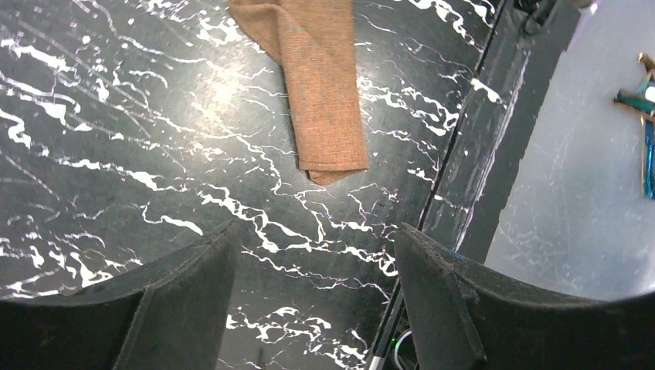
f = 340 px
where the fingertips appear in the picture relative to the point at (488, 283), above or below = above
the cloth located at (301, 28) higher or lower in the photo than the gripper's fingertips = higher
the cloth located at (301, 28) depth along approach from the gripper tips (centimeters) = 28
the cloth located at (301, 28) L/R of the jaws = left
